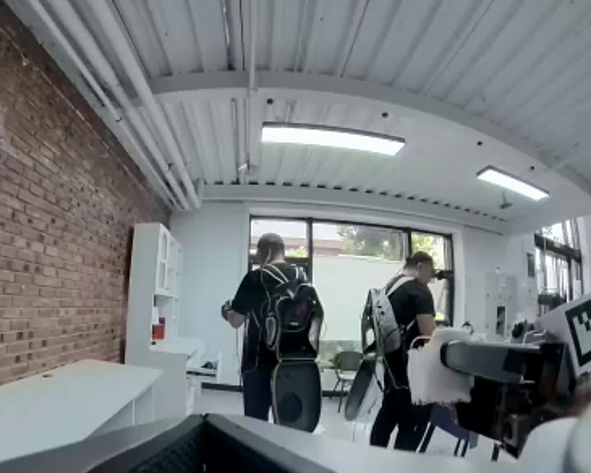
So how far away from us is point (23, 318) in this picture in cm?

62

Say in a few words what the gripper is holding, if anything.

Nothing that can be clearly seen.

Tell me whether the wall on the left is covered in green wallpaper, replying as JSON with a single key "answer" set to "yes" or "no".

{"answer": "no"}

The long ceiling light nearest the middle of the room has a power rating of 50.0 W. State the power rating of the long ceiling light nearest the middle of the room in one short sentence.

The light's power rating is 50.0 W.

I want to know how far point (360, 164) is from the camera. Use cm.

320

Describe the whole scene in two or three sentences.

Two people in dark clothes stand in a bright room, each wearing a backpack-like rig. Behind them are large windows, with a brick wall and white furniture on the left. Lit rectangular lights hang from a white ribbed ceiling, and parts of some equipment fill the foreground.

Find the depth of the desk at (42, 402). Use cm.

44

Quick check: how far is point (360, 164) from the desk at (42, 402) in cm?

356

